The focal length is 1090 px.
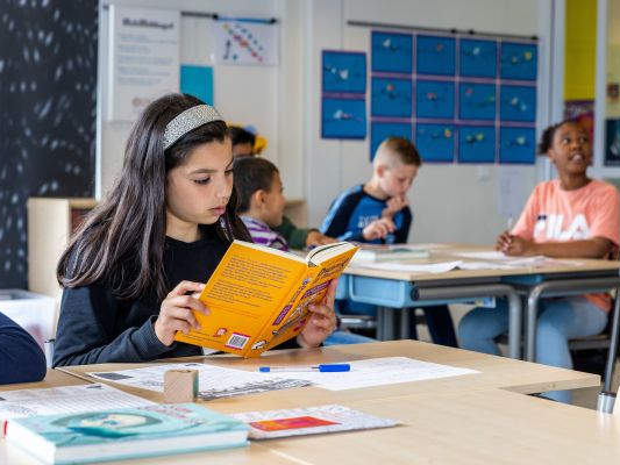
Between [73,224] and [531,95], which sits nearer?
[73,224]

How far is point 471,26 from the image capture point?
698 cm

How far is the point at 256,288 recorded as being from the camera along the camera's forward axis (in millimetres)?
2130

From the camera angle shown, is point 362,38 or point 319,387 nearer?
point 319,387

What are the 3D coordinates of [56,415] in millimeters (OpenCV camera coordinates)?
(-340, 246, 1471)

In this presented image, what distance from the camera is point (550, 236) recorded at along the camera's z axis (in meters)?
4.88

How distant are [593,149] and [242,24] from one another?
2.38 meters

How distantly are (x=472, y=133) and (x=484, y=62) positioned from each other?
47 centimetres

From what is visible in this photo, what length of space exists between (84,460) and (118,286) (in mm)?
1025

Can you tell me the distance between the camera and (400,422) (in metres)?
1.62

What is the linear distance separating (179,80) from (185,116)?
3605 mm

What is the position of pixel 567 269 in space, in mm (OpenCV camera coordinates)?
(992, 141, 4213)

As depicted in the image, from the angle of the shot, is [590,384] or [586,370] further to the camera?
[586,370]

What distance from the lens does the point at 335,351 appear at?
2361mm

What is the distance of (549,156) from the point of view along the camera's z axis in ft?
16.1

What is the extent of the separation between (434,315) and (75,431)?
3.76 m

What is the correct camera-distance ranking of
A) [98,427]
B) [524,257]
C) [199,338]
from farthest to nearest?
[524,257] > [199,338] > [98,427]

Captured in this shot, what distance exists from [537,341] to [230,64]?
8.56 ft

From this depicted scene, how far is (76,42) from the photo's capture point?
5.70 meters

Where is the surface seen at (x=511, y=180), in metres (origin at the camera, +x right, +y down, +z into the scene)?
(1.33, -0.34, 7.20)

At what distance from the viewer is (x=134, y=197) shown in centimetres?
240

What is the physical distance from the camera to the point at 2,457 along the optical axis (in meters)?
1.39

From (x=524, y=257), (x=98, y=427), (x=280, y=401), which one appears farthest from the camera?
(x=524, y=257)
